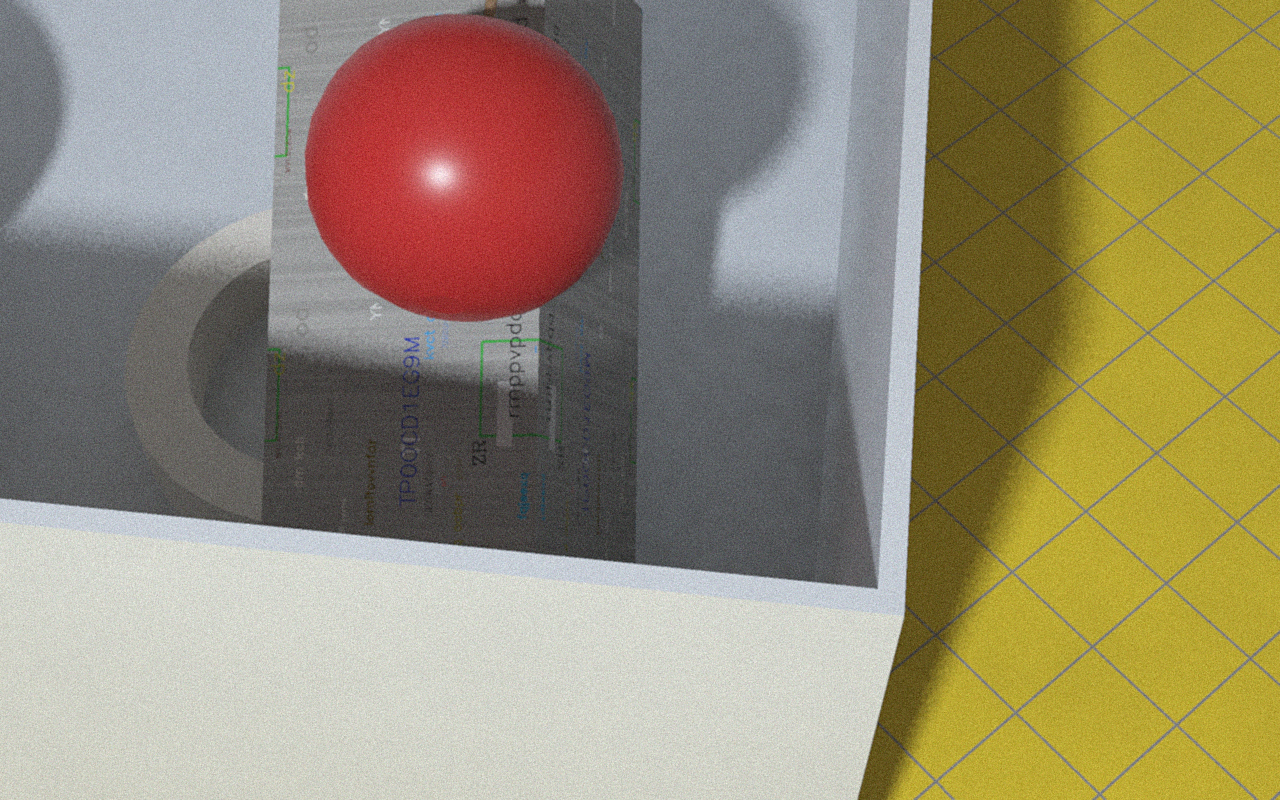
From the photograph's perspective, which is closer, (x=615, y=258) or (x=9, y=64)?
(x=615, y=258)

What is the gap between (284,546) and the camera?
300mm

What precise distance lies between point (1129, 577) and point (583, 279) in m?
0.19

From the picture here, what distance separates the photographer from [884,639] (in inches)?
11.84

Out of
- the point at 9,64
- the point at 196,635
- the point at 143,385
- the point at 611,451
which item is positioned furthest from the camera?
the point at 9,64

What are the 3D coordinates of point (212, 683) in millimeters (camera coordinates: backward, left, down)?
(-343, 74, 49)

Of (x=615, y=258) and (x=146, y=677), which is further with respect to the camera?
(x=615, y=258)

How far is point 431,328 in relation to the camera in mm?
439

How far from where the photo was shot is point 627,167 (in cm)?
49.3

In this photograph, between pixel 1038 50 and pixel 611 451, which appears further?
pixel 1038 50

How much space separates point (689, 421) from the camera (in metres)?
0.57

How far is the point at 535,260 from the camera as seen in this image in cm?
38.6

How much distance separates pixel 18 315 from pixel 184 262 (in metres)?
0.06

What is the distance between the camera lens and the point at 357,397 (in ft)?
1.45

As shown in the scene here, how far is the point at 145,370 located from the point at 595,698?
0.26 m

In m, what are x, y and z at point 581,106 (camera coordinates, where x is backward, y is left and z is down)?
(-0.387, 0.011, -0.057)

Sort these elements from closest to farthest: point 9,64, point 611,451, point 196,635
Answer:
point 196,635 < point 611,451 < point 9,64

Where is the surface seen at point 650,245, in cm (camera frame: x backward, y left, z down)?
(-60.4, -0.3, -4.7)

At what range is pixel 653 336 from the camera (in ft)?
1.92

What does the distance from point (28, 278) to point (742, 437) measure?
0.721 feet

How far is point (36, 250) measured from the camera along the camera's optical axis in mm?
602

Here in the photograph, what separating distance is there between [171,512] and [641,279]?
154 mm

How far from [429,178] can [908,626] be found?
224 mm
